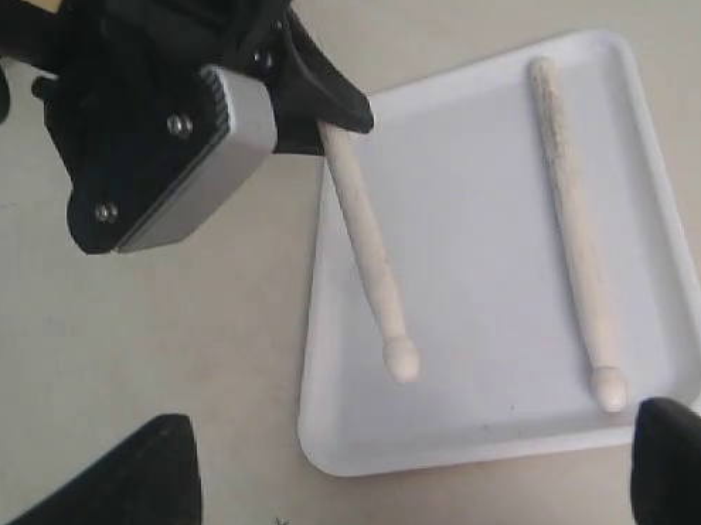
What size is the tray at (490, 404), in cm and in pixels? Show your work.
Physical span ≈ 20.2 cm
Opposite edges: (309, 323), (678, 214)
Span in the image = √((678 − 309)² + (323 − 214)²) = 385 px
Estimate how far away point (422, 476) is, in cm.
32.7
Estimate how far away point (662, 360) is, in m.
0.314
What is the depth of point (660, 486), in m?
0.108
